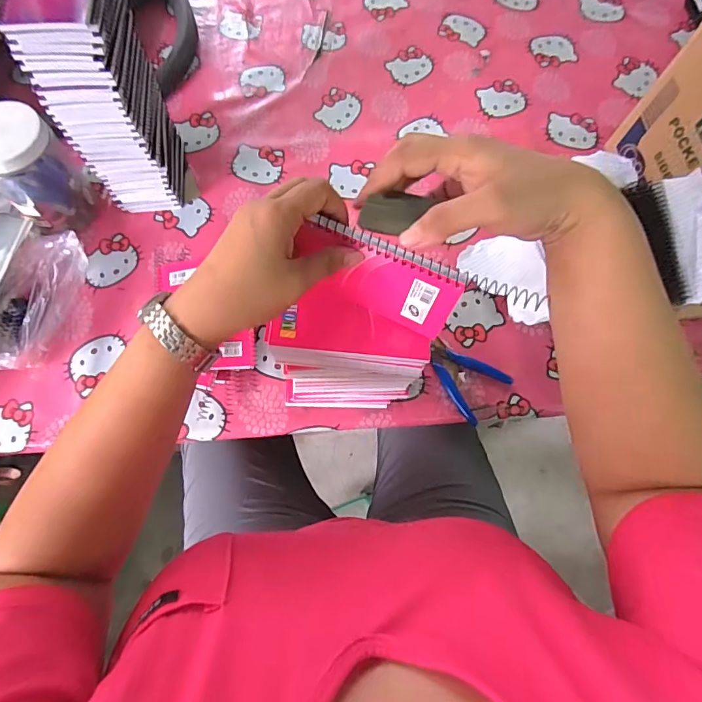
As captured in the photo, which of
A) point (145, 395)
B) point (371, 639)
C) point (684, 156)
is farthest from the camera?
point (684, 156)

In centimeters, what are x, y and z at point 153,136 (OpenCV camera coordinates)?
(-25.6, -27.8, 54.7)

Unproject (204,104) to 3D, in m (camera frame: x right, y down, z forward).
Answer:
(-0.248, -0.415, 0.718)

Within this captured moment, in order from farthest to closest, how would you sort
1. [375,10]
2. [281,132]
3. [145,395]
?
1. [375,10]
2. [281,132]
3. [145,395]

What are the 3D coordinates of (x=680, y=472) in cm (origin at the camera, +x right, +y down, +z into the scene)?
(21.0, 7.8, 30.6)

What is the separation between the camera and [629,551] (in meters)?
0.297

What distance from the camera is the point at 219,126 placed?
70.7 centimetres

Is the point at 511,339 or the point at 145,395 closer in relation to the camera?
the point at 145,395

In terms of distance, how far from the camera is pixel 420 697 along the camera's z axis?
0.207 m

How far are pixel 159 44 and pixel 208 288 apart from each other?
0.755 meters

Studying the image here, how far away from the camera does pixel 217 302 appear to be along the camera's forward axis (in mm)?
267

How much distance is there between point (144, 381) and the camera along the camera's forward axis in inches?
10.38

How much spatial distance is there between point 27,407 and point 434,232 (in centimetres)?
56.4

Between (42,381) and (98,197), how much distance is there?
29.3 centimetres

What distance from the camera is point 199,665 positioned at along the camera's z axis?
8.57 inches

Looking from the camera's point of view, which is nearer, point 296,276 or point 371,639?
point 371,639

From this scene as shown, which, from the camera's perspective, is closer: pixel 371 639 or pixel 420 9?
pixel 371 639

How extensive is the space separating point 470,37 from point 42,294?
811 mm

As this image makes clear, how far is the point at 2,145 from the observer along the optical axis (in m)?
0.495

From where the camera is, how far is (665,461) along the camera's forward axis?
30.5cm

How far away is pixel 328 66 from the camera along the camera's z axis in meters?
0.757

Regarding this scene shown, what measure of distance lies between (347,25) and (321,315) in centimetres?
69.6

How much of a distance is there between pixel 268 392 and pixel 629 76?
2.634 ft
